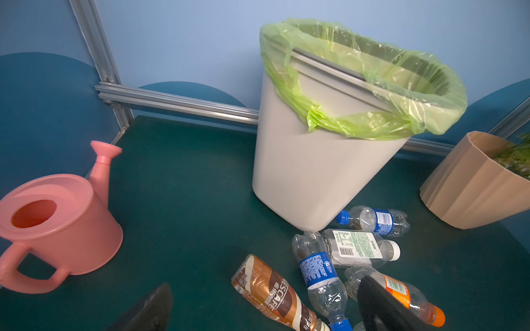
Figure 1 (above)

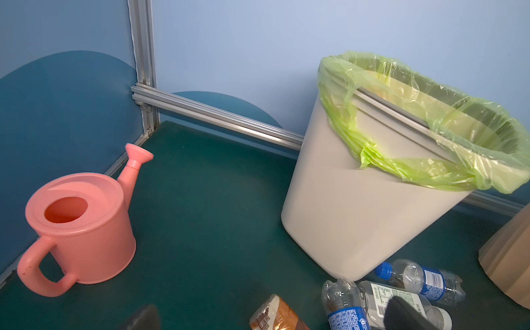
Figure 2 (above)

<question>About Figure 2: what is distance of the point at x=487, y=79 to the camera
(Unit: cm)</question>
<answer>47.9 cm</answer>
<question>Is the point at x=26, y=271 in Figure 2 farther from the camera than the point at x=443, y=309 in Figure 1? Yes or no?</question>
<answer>no</answer>
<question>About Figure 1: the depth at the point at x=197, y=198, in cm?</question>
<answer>41.2 cm</answer>
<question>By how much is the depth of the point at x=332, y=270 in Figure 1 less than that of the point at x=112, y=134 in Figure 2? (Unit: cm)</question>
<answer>18.7 cm</answer>
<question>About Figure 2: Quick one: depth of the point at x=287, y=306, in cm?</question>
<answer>29.6 cm</answer>
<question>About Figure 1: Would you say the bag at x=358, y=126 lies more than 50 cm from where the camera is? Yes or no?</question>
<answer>no</answer>
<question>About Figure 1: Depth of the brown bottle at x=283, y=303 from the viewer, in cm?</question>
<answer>27.4 cm</answer>
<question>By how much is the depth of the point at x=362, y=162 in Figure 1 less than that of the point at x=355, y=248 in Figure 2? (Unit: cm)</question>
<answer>9.5 cm</answer>
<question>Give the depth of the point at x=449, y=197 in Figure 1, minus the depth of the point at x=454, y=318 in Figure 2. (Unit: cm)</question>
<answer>7.7 cm</answer>
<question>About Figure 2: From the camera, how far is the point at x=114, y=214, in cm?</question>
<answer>27.2 cm</answer>
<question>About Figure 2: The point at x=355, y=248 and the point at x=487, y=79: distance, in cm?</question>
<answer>45.7 cm</answer>
